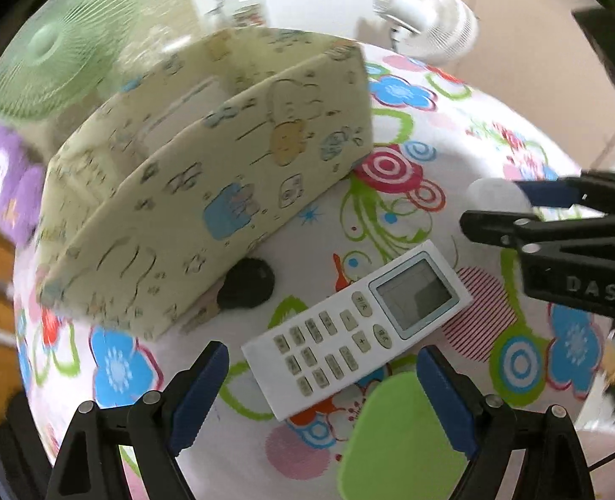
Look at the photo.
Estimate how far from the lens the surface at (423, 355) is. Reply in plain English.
It's roughly 95 mm from the lens.
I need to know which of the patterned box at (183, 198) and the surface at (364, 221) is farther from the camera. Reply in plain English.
The surface at (364, 221) is more distant.
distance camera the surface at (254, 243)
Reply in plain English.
148 mm.
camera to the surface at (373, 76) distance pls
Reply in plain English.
Roughly 259 mm.
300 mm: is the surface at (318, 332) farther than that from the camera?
no
